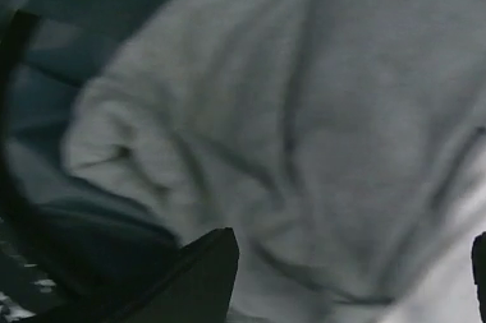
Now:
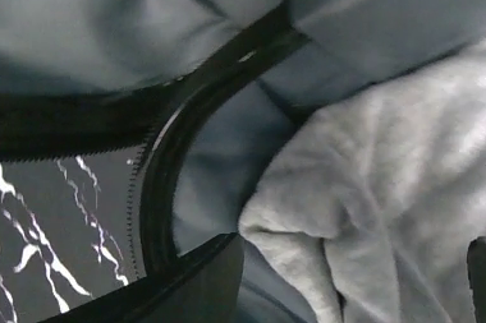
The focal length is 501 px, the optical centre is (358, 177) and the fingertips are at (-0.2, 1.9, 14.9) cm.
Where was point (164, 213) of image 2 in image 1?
[4, 178]
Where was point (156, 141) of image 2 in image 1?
out of view
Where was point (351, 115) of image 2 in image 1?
[114, 66]
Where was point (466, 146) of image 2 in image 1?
[204, 50]
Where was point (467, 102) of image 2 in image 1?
[194, 23]
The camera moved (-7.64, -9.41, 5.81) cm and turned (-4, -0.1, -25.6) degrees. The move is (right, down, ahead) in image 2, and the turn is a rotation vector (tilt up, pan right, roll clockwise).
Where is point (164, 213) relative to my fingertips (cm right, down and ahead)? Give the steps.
In image 1: (4, 178)
Lens distortion: small
With the camera's turn undone = (4, 178) rotated by (4, 0.1, 25.6) degrees = (43, -11)
Shift in y = -11 − 213 = -224 px
Pixels from centre = -11 − 177 = -188 px
Depth = (focal length × move down − pixels from centre × move ahead) ÷ shift = (501 × (-9.41) − (-188) × 5.81) ÷ (-224) = (-4714.41 − (-1092.28)) ÷ (-224) = -3622.13 ÷ (-224) = 16.2 cm
Right of the camera = (x − centre x) × depth ÷ focal length = (164 − 358) × 16.2 ÷ 501 = -6.3 cm
Down from the camera = (y − centre y) × depth ÷ focal length = (213 − 177) × 16.2 ÷ 501 = 1.2 cm
From the fingertips = (right, down, depth) − fingertips = (-6.3, 1.2, 16.2) − (-0.2, 1.9, 14.9) = (-6.1, -0.7, 1.3) cm
Between the fingers? no
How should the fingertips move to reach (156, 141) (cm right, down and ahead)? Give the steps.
In image 1: out of view, so can't triangulate
Depth ≈ 14.9 cm
Right of the camera = (x − centre x) × depth ÷ focal length = (156 − 358) × 14.9 ÷ 501 = -6.0 cm
Down from the camera = (y − centre y) × depth ÷ focal length = (141 − 177) × 14.9 ÷ 501 = -1.1 cm
From the fingertips = (right, down, depth) − fingertips = (-6.0, -1.1, 14.9) − (-0.2, 1.9, 14.9) = (-5.8, -3.0, 0.0) cm
Between the fingers? no
